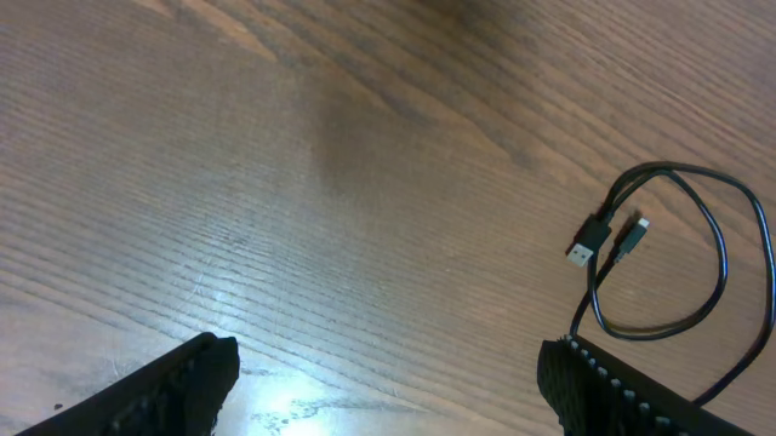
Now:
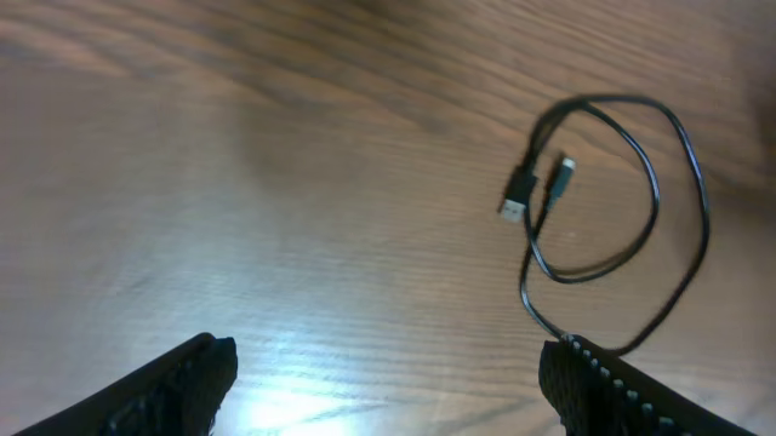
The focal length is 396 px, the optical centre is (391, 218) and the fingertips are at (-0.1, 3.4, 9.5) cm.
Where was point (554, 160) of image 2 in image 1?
[629, 217]
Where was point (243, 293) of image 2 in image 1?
[321, 271]
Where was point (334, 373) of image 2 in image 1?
[381, 367]
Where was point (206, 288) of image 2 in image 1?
[292, 258]
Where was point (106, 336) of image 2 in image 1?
[196, 280]
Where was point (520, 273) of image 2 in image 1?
[574, 317]
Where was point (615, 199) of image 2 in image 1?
[681, 268]
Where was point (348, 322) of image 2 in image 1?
[406, 323]
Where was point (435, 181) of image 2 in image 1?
[515, 210]
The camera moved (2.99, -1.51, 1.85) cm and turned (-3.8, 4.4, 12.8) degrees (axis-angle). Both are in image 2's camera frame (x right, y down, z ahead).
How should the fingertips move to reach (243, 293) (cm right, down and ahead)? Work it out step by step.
Same point in image 1: (321, 271)
Lens distortion: small
Corrected for the turn = (321, 271) rotated by (3.8, -4.4, -12.8) degrees = (301, 263)
Disparity in x = 301 - 243 = 58 px
Pixels from centre = 301 - 391 = -90 px
Depth = (focal length × move right - pixels from centre × move ahead) / disparity = (396 × 2.99 - (-90) × 1.85) / 58 = (1184.04 - (-166.5)) / 58 = 1350.54 / 58 = 23.3 cm
Right of the camera = (x - centre x) × depth / focal length = (243 - 391) × 23.3 / 396 = -8.7 cm
Down from the camera = (y - centre y) × depth / focal length = (293 - 218) × 23.3 / 396 = 4.4 cm
Offset = (right, down, depth) - fingertips = (-8.7, 4.4, 23.3) - (-0.1, 3.4, 9.5) = (-8.6, 1.0, 13.8) cm
Between the fingers? no
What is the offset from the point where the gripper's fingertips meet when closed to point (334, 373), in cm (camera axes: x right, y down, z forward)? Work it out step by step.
Same point in image 1: (381, 367)
Lens distortion: small
Corrected for the turn = (381, 367) rotated by (3.8, -4.4, -12.8) degrees = (381, 340)
Disparity in x = 381 - 334 = 47 px
Pixels from centre = 381 - 391 = -10 px
Depth = (focal length × move right - pixels from centre × move ahead) / disparity = (396 × 2.99 - (-10) × 1.85) / 47 = (1184.04 - (-18.5)) / 47 = 1202.54 / 47 = 25.6 cm
Right of the camera = (x - centre x) × depth / focal length = (334 - 391) × 25.6 / 396 = -3.7 cm
Down from the camera = (y - centre y) × depth / focal length = (373 - 218) × 25.6 / 396 = 10.0 cm
Offset = (right, down, depth) - fingertips = (-3.7, 10.0, 25.6) - (-0.1, 3.4, 9.5) = (-3.6, 6.6, 16.1) cm
Between the fingers? no
